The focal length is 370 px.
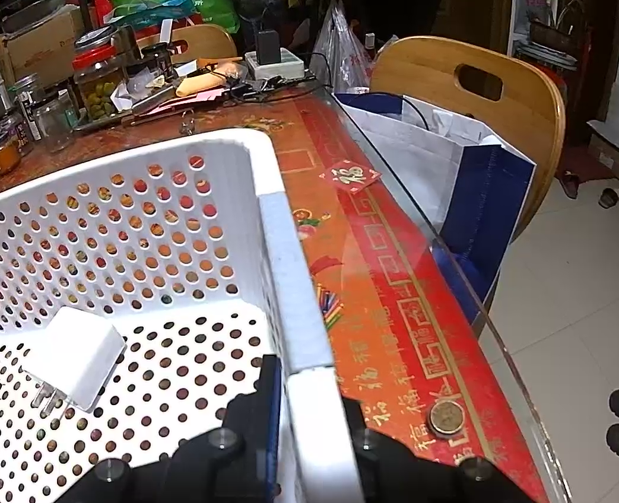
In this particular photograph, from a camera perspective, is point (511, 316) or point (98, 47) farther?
point (511, 316)

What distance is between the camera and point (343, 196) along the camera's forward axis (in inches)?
13.84

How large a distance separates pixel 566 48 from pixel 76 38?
2173 millimetres

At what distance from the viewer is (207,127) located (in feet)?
1.670

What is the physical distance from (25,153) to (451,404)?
0.809m

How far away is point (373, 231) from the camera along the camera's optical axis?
31.0 cm

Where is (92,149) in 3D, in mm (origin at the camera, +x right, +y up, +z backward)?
(-361, 177, -517)

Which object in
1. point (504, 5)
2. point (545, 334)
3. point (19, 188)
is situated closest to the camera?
point (19, 188)

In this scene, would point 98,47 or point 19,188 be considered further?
point 98,47

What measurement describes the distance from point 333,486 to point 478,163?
486 millimetres

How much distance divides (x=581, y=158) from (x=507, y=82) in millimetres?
2183

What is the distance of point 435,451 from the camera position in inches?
6.73

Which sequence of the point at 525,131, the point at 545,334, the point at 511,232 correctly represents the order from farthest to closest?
the point at 545,334 → the point at 511,232 → the point at 525,131

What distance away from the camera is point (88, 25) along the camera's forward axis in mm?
810

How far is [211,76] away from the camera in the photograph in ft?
1.927

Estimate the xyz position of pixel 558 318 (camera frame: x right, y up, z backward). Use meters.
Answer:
(0.911, -0.227, -1.086)

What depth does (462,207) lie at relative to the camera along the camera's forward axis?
49.7 centimetres

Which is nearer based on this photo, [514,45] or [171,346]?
[171,346]

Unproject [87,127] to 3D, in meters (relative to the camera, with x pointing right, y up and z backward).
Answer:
(-0.408, 0.239, -0.560)

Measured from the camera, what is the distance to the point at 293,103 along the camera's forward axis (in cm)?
55.7

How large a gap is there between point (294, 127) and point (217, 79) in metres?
0.227

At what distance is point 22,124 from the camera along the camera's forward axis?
538 mm

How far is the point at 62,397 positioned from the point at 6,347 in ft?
0.319
